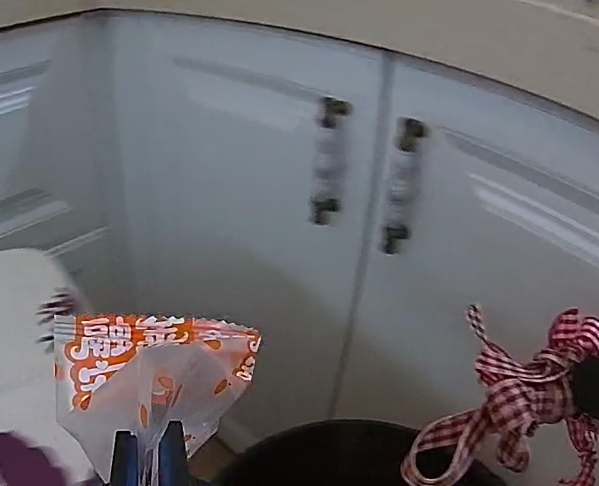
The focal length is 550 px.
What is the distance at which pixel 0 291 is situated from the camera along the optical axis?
29.6cm

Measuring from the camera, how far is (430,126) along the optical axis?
430 millimetres

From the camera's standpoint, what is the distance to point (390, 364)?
546mm

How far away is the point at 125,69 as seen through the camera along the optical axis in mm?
659

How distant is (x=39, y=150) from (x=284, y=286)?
0.36 metres

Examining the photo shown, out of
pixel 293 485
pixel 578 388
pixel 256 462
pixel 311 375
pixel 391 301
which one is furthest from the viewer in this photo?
pixel 311 375

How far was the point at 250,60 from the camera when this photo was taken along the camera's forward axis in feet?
1.72

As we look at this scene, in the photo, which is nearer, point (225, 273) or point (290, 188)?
point (290, 188)

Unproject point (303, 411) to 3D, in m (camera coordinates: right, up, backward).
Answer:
(0.010, -0.213, -0.674)

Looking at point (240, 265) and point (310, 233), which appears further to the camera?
point (240, 265)

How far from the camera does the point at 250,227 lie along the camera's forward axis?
61.8cm

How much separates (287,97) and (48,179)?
0.36m

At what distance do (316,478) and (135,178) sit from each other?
18.80 inches

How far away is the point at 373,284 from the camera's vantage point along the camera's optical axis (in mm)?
528

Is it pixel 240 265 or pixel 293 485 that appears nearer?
pixel 293 485

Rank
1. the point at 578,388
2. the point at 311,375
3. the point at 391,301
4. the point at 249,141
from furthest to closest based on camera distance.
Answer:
the point at 311,375
the point at 249,141
the point at 391,301
the point at 578,388

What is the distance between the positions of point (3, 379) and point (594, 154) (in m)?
0.40

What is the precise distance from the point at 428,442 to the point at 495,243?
0.30m

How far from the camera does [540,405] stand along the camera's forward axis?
16.6cm

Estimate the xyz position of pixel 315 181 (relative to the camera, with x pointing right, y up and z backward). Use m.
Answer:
(0.015, 0.055, -0.489)

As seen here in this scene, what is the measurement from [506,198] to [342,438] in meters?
0.25

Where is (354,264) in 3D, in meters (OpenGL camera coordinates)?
(0.055, -0.020, -0.536)

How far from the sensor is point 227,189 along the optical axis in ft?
2.04
